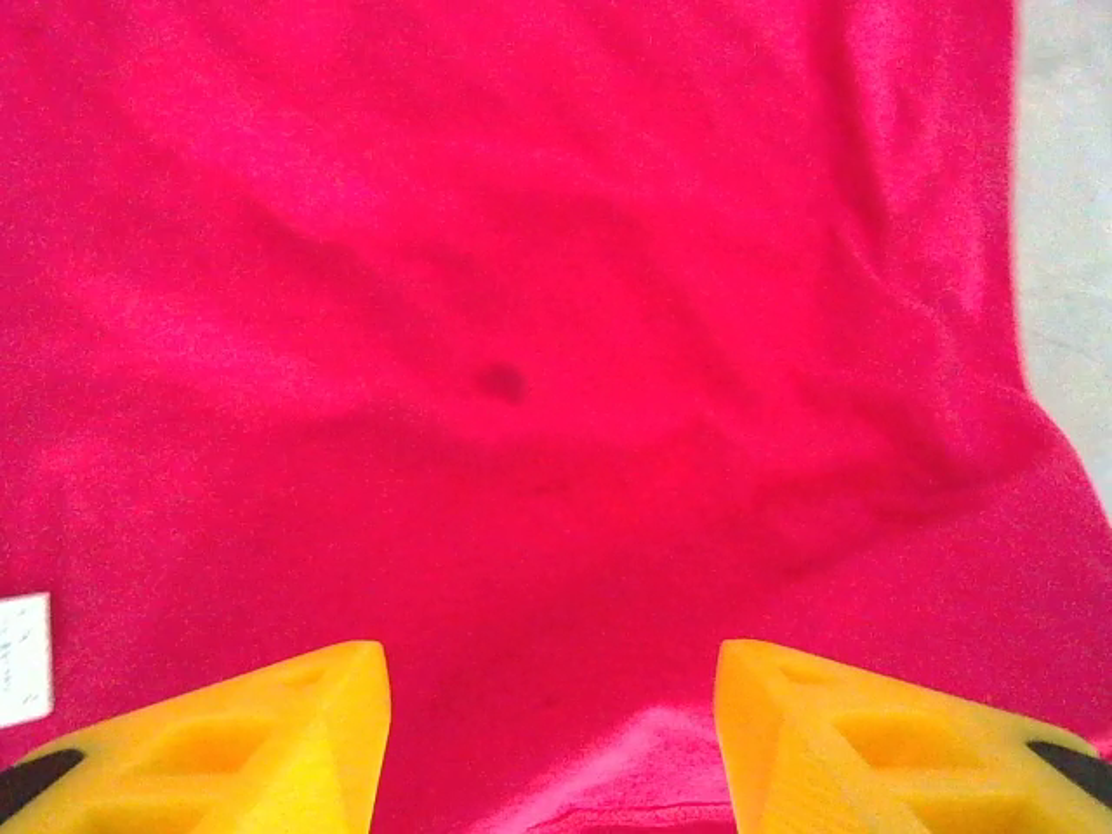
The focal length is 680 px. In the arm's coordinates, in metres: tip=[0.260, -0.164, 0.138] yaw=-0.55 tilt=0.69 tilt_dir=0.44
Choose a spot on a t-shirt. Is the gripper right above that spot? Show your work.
T-shirt: at (522, 348)
Spot straight below the gripper: (384, 579)
Offset right in the image ~ 0.042 m
Offset up in the image ~ 0.071 m
Image right, in the arm's axes = (cos(yaw), sin(yaw)) = (cos(-0.55), sin(-0.55)) = (0.853, -0.523)
Image up, in the arm's axes = (-sin(yaw), cos(yaw)) = (0.523, 0.853)
Move = offset right * image right + offset up * image up = 0.042 * (0.853, -0.523) + 0.071 * (0.523, 0.853) = (0.073, 0.039) m
Target = tip + move = (0.260, -0.164) + (0.073, 0.039) = (0.333, -0.125) m
Distance to move = sqrt(0.073**2 + 0.039**2) = 0.083 m
Lined up (within 0.02 m)? 0.083 >= 0.02, so no
